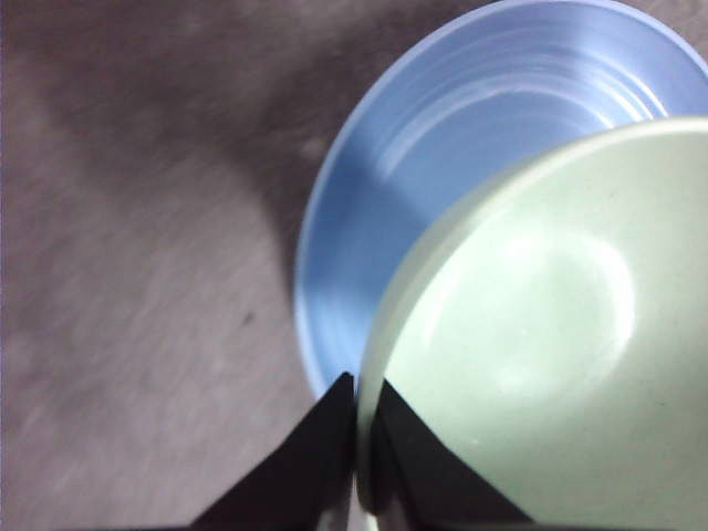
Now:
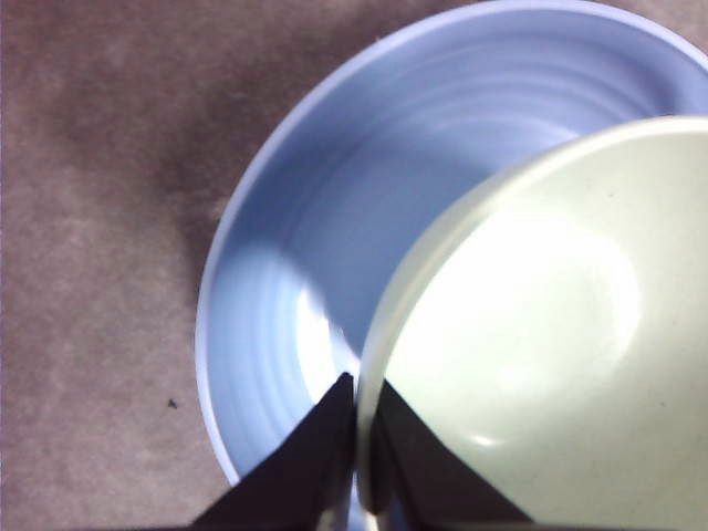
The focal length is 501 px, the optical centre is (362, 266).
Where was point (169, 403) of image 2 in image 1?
[248, 316]
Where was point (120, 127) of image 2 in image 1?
[238, 68]
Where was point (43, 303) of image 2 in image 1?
[152, 216]
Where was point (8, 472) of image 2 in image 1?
[94, 374]
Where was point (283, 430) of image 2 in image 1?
[348, 344]
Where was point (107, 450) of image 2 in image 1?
[189, 357]
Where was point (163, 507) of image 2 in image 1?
[230, 415]
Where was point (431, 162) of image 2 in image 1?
[485, 123]
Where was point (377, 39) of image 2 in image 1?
[450, 18]
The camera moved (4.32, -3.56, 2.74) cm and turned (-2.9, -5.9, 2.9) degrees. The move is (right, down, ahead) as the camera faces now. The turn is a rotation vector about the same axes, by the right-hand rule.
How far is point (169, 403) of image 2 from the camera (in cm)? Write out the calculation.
Same point in image 1: (248, 316)
Lens distortion: small
Without the rotation = (248, 316) rotated by (2.9, 5.9, -2.9) degrees = (303, 294)
Parallax in x = 303 − 169 = 134 px
Pixels from centre = 303 − 362 = -59 px
Depth = (focal length × move right − pixels from centre × move ahead) / parallax = (501 × 4.32 − (-59) × 2.74) / 134 = (2164.32 − (-161.66)) / 134 = 2325.98 / 134 = 17.4 cm
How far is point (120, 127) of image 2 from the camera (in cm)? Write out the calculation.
Same point in image 1: (238, 68)
Lens distortion: small
Without the rotation = (238, 68) rotated by (2.9, 5.9, -2.9) degrees = (279, 48)
Parallax in x = 279 − 120 = 159 px
Pixels from centre = 279 − 362 = -83 px
Depth = (focal length × move right − pixels from centre × move ahead) / parallax = (501 × 4.32 − (-83) × 2.74) / 159 = (2164.32 − (-227.42)) / 159 = 2391.74 / 159 = 15.0 cm
